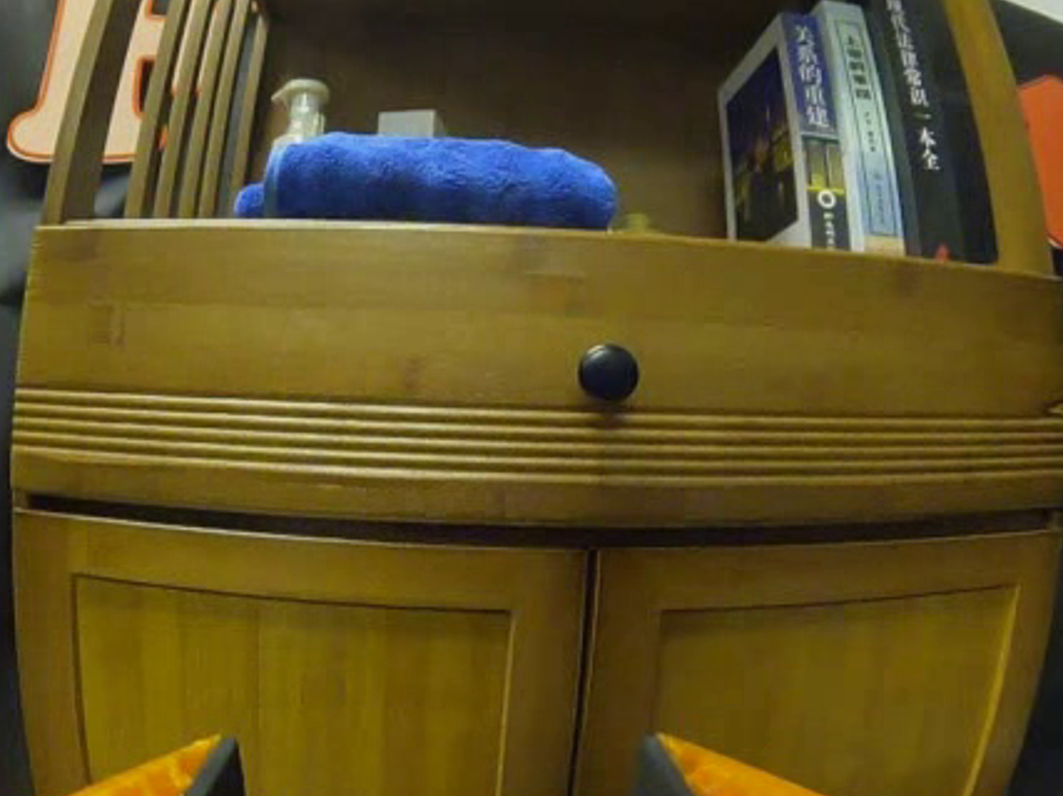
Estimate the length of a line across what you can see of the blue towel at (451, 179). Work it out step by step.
Physical size: about 17.2 cm
Endpoints: (266, 174), (614, 185)
Size in pixels = sqrt((614 - 266)^2 + (185 - 174)^2) = 348 px
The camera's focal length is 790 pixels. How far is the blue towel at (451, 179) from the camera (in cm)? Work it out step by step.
Depth = focal length * physical size / size in pixels = 790 * 17.2 / 348 = 39.0 cm
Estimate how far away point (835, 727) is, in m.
0.324
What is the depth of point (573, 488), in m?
0.325
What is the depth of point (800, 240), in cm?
47.5
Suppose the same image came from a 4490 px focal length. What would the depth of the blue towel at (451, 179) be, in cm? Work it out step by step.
Depth = focal length * physical size / size in pixels = 4490 * 17.2 / 348 = 221.9 cm
